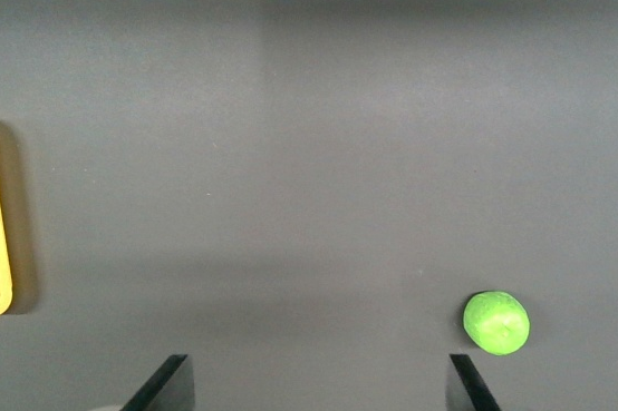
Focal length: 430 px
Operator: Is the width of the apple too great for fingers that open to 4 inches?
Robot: No
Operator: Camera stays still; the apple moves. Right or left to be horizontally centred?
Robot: Left
